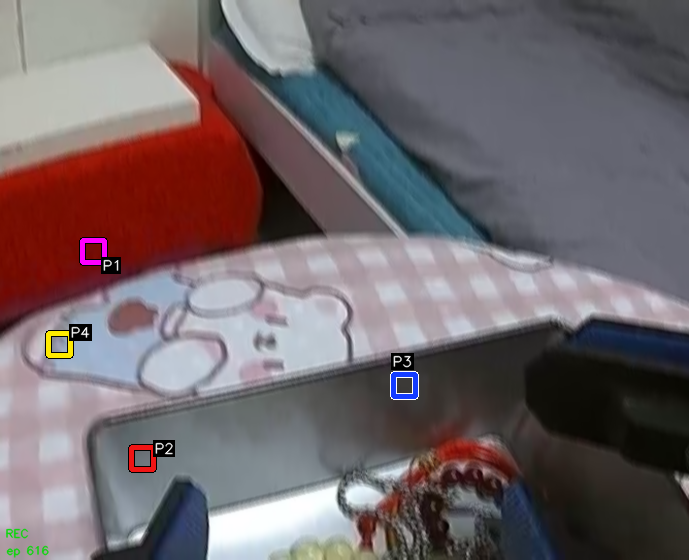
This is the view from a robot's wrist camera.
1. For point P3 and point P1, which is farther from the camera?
Point P1
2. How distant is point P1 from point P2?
Around 0.980 meters
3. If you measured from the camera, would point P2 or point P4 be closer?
Point P2
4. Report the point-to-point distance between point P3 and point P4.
Around 0.146 meters
